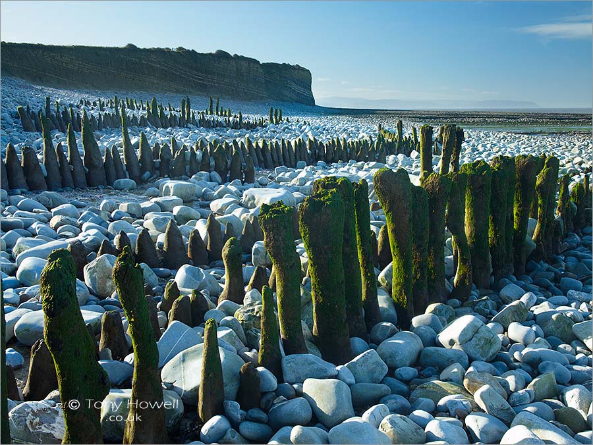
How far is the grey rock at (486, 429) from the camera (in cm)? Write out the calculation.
Opposite edges: (466, 428), (508, 428)
Real size ≈ 27.0 cm
Size in the image = 508 − 466 = 42 px
Focal length ≈ 490 px
Distance from the camera = focal length × real size ÷ size in the image = 490 × 27.0 ÷ 42 = 315.0 cm
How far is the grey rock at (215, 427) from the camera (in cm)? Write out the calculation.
Opposite edges: (202, 441), (226, 418)
Real size ≈ 20.8 cm
Size in the image = √((226 − 202)² + (441 − 418)²) = 33 px
Distance from the camera = focal length × real size ÷ size in the image = 490 × 20.8 ÷ 33 = 308.8 cm
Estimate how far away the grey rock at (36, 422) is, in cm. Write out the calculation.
Opposite edges: (8, 421), (64, 421)
Real size ≈ 33.1 cm
Size in the image = 64 − 8 = 56 px
Distance from the camera = focal length × real size ÷ size in the image = 490 × 33.1 ÷ 56 = 289.6 cm
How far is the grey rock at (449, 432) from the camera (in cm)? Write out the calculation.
Opposite edges: (424, 430), (467, 435)
Real size ≈ 26.7 cm
Size in the image = √((467 − 424)² + (435 − 430)²) = 43 px
Distance from the camera = focal length × real size ÷ size in the image = 490 × 26.7 ÷ 43 = 304.3 cm
